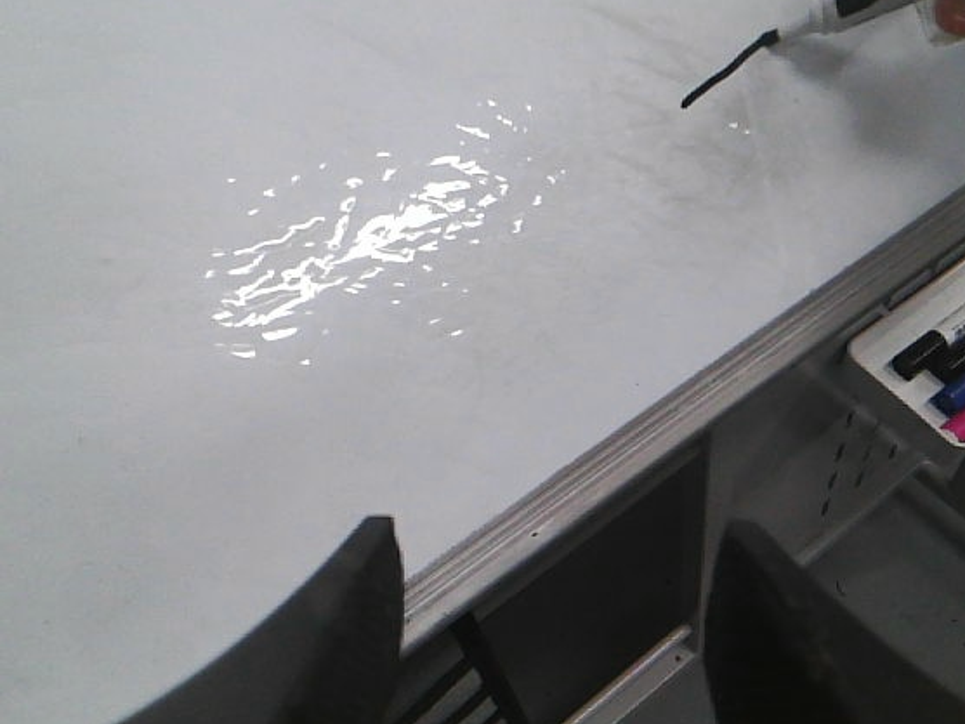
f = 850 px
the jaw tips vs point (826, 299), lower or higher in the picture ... lower
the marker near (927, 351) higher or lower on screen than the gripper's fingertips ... higher
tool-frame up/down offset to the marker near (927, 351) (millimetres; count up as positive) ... -111
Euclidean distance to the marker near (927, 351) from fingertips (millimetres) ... 437
